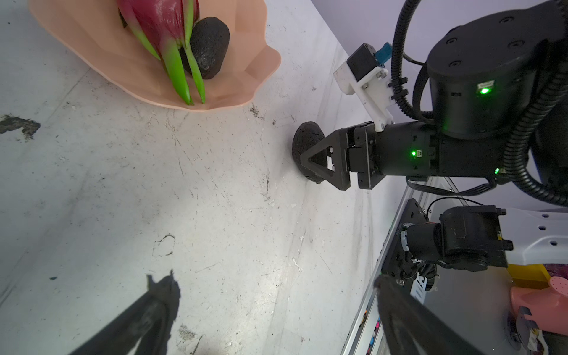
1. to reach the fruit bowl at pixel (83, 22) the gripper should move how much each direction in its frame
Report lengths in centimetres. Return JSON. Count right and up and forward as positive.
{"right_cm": -20.0, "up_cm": 12.6, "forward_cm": 18.3}
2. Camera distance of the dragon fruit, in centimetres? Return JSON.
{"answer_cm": 20.6}
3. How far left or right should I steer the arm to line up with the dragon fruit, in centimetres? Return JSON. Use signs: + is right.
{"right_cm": -12.4}
